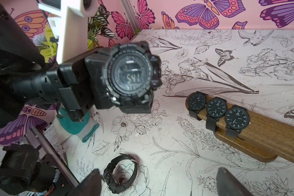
[request] Still short of the stand seen at 287,145 after the jaws advance 30 centimeters straight ahead? Yes or no?
[reply] No
[request] which way to nudge the arm for the chunky black digital watch seen at 131,75, left or right
[reply] Left!
[request] Please report the left/right offset of the stand seen at 287,145 from the gripper. No need to be exact.
[reply] Roughly 20 centimeters right for the stand seen at 287,145.
[request] how much up/down does the arm need to go, in the gripper's own frame, to face the chunky black digital watch seen at 131,75 straight on
No need to be exact.
[reply] I'd say 5 centimeters up.
[request] How far should the end effector advance along its axis to be level with the chunky black digital watch seen at 131,75? No need to be exact.
[reply] 5 centimeters forward.
